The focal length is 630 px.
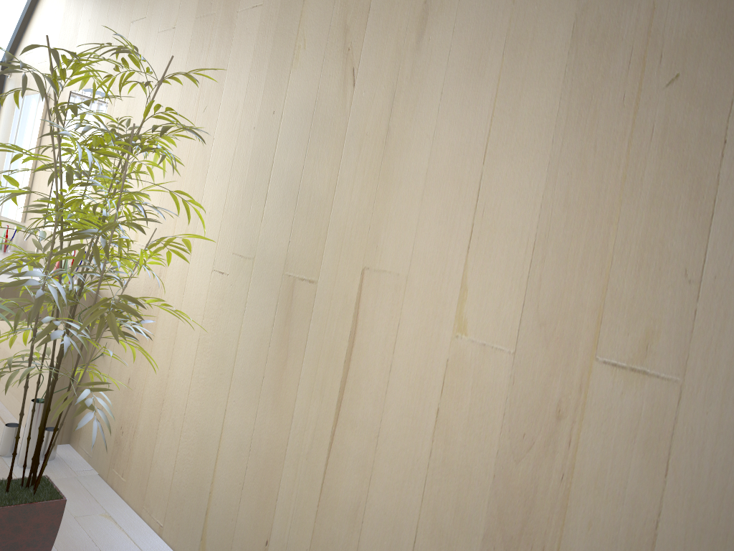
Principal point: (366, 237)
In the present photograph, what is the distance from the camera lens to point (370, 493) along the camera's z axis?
1707 millimetres

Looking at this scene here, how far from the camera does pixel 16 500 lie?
1.94 metres

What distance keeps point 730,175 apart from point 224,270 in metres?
1.71

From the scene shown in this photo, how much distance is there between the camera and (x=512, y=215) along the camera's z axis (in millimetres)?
1517

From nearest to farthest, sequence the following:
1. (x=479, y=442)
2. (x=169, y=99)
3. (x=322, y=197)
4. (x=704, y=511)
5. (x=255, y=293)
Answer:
(x=704, y=511), (x=479, y=442), (x=322, y=197), (x=255, y=293), (x=169, y=99)

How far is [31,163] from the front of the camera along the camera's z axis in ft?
13.7

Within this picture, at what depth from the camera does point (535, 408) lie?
1.40 meters

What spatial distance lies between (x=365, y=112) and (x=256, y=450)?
3.77 ft

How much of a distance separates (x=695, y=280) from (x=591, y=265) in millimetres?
210

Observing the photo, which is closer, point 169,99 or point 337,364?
point 337,364

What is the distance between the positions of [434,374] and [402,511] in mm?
361

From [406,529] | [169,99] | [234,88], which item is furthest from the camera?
[169,99]

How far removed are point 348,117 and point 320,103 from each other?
159 millimetres

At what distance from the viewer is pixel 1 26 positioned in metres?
13.5

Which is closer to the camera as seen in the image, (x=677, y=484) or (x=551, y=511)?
(x=677, y=484)

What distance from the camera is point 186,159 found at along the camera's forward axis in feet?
8.93

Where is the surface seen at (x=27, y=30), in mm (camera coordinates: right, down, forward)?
(-2575, -1568, 4814)

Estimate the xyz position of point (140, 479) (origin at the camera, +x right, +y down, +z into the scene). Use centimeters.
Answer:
(-93, 99, 260)

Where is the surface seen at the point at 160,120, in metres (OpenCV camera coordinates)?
(-0.96, -0.55, 2.96)

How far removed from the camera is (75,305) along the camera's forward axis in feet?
6.73

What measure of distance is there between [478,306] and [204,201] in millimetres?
1406

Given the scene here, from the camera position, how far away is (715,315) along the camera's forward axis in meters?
1.18

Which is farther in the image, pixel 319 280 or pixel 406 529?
pixel 319 280
